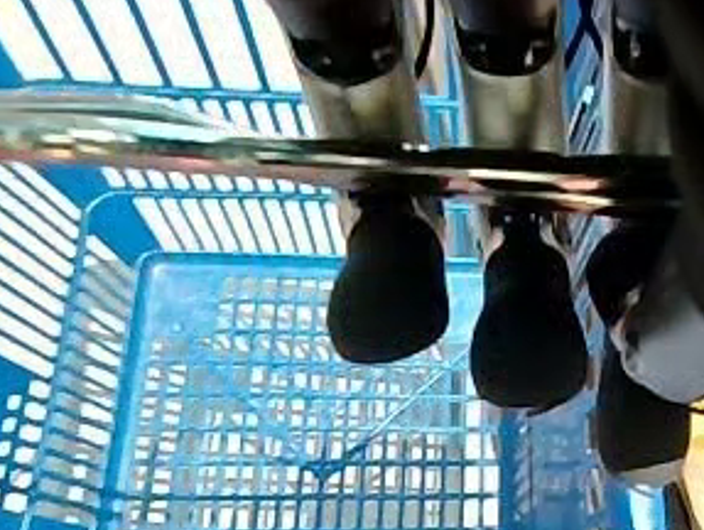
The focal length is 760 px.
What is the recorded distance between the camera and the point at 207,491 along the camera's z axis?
1.393 ft

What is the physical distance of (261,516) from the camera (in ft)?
1.366

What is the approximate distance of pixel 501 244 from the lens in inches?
5.27

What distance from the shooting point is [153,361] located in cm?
45.5

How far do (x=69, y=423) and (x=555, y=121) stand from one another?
348 mm

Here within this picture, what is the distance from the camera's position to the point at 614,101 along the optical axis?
11.5 cm

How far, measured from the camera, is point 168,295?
46.9cm

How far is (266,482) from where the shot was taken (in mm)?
423

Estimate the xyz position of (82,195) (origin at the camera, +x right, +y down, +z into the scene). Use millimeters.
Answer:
(-124, -29, 418)

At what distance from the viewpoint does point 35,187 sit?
38.0 cm

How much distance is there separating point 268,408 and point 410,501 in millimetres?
95

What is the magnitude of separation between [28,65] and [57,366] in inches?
5.76

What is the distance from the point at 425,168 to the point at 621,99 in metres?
0.031

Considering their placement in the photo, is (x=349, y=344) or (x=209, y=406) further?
(x=209, y=406)

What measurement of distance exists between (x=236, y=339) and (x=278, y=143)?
340 millimetres

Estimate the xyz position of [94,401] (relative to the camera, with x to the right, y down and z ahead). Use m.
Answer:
(-0.130, 0.073, 0.429)

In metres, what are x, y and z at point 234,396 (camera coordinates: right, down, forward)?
(-0.064, 0.074, 0.445)

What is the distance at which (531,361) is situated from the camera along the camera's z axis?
0.384 feet

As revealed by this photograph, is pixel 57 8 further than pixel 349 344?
Yes

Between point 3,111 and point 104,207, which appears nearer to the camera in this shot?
point 3,111

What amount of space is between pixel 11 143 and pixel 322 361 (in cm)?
32.1
